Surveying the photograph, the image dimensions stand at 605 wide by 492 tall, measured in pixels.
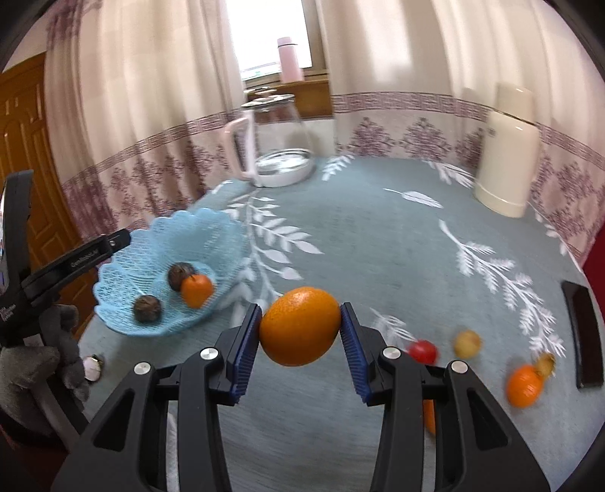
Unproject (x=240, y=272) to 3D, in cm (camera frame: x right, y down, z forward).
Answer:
(-7.7, 2.9, 29.2)

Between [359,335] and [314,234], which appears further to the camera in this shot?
[314,234]

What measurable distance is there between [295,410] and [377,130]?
62.7cm

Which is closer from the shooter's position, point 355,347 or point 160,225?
point 355,347

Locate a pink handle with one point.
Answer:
(229, 150)

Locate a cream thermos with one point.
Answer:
[505,151]

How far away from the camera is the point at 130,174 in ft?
2.661

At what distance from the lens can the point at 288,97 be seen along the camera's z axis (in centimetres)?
39.4

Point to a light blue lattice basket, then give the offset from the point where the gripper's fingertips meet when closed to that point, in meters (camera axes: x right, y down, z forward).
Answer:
(125,314), offset (-0.215, 0.043, 0.088)

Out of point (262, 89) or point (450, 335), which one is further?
point (262, 89)

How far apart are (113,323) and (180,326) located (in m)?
0.095

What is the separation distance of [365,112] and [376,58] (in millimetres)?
159

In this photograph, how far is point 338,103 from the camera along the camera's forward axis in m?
0.487

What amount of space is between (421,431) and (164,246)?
36.9cm

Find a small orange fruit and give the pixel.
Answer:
(197, 290)

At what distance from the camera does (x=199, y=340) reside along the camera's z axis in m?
0.214

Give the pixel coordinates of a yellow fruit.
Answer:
(468, 343)

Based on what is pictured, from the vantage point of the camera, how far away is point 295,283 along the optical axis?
26.4cm

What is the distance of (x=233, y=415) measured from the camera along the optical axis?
15.1 centimetres

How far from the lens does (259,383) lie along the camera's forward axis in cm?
17.4

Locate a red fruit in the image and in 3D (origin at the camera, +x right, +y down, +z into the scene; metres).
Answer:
(422,351), at (0.098, 0.081, 0.155)

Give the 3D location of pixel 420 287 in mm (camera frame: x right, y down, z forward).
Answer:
(132, 41, 229)

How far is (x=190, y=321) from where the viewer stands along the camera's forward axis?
0.182 meters
